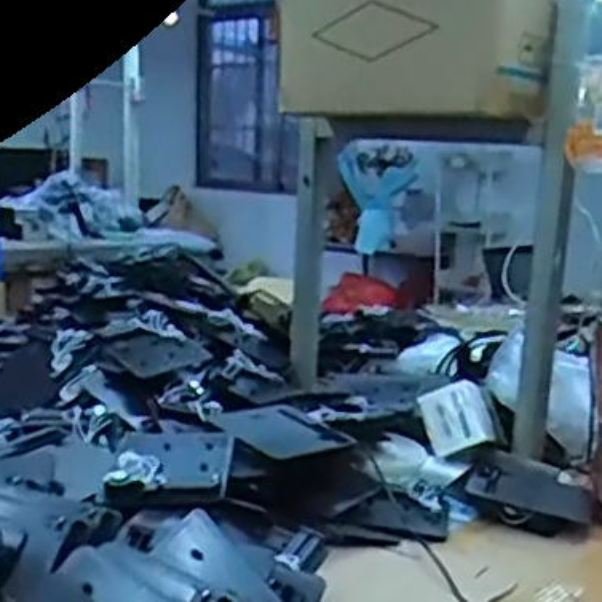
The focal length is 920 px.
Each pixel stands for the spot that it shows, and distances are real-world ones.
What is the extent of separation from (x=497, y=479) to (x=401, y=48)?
523mm

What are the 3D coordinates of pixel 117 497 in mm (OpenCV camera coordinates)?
(-161, 172, 799)

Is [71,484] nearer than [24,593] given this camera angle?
No

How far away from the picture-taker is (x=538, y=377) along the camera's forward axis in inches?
44.82

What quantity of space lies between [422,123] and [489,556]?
567 mm

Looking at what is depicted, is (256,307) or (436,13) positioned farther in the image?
(256,307)

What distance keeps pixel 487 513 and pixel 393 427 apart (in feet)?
0.59

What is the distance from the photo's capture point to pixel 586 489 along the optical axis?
3.571 feet

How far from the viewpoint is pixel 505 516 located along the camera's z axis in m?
1.00

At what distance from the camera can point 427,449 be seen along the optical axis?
1.14 metres

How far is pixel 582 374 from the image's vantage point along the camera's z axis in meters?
1.14

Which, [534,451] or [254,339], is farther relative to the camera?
[254,339]

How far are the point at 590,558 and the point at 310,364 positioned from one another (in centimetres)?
59.2

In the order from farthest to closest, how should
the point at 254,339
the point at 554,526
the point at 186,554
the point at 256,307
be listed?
the point at 256,307
the point at 254,339
the point at 554,526
the point at 186,554

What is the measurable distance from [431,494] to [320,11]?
624mm

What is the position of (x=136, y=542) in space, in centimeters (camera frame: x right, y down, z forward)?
(-11.8, 17.3, 65.2)

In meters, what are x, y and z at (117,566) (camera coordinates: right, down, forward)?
(-0.126, 0.182, 0.624)

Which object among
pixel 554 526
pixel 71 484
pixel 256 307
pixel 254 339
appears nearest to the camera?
pixel 71 484

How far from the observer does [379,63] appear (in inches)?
45.09

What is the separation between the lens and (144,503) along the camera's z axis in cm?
79.7

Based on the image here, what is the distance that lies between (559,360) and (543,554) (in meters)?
0.31

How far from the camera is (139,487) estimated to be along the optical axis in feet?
2.64

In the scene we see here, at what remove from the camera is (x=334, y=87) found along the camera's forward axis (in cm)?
121.4
